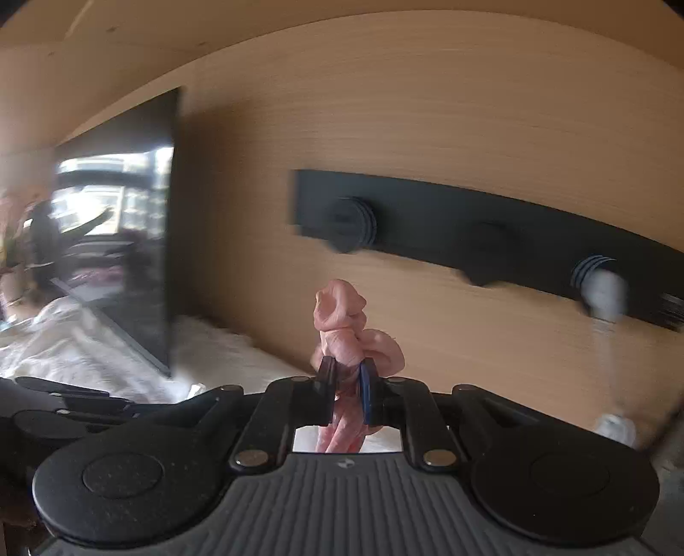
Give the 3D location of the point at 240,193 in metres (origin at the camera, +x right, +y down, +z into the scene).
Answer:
(-0.153, -0.140, 0.429)

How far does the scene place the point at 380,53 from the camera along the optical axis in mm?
285

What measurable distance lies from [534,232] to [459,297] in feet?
0.359

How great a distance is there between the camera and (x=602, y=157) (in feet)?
0.697

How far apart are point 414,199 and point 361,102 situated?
130 millimetres

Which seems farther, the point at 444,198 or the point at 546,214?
the point at 444,198

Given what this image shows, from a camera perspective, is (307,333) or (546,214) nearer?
(546,214)

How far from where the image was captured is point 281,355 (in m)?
0.479

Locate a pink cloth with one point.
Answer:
(342,338)

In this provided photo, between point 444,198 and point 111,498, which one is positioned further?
point 444,198

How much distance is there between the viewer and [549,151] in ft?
0.785

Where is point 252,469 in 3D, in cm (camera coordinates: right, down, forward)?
(-1.8, 3.5, 5.3)

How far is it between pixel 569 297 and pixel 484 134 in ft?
0.593

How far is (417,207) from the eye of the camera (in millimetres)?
310

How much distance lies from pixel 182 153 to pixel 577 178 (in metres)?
0.573

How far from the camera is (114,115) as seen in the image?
0.546m

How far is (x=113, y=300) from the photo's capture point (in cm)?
47.6

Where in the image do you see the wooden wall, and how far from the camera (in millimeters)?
[428,141], 295 millimeters

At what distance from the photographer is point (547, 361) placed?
299 millimetres

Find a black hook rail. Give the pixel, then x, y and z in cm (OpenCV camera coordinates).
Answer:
(492, 223), at (13.8, -6.4, 27.6)
